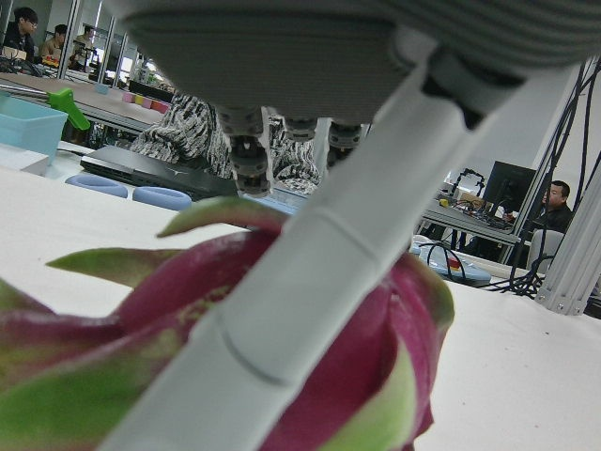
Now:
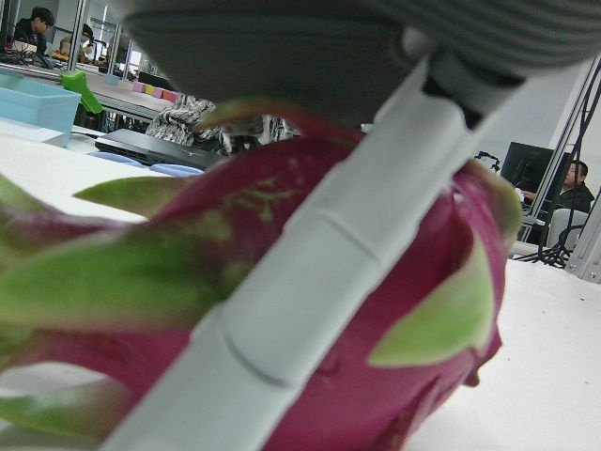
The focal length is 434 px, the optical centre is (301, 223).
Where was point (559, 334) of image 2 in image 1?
[517, 374]
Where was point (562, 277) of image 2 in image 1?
[530, 309]
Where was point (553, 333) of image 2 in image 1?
[512, 372]
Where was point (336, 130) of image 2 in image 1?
hidden
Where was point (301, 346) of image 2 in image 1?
out of view
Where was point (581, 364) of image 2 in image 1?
[535, 406]
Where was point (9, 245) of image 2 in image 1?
out of view
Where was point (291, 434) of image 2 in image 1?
out of view
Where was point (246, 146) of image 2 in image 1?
on the gripper
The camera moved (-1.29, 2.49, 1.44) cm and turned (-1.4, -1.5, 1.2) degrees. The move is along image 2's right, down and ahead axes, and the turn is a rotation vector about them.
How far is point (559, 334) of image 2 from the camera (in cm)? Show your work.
Same point in image 1: (517, 374)
Lens distortion: small
Without the rotation = (517, 374) rotated by (1.4, 1.5, -1.2) degrees = (533, 359)
Parallax in x = 533 - 559 = -26 px
Pixels from centre = 533 - 301 = 232 px
Depth = (focal length * move right - pixels from centre * move ahead) / parallax = (434 * (-1.29) - 232 * 1.44) / (-26) = (-559.86 - 334.08) / (-26) = -893.94 / (-26) = 34.4 cm
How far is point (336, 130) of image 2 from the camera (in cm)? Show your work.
Same point in image 1: hidden, so can't triangulate
Estimated depth ~ 9.9 cm
